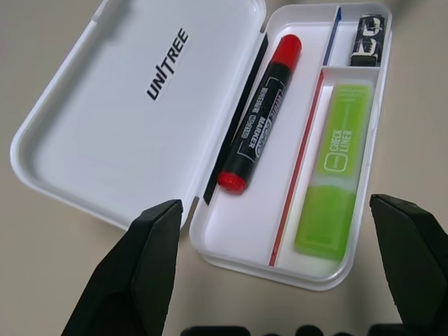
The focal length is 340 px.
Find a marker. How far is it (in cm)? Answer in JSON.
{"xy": [256, 123], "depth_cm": 20.3}
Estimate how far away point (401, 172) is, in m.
0.184
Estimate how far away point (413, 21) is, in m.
0.235
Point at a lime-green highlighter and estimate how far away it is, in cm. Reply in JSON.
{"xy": [324, 226], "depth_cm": 16.7}
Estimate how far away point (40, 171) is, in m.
0.147
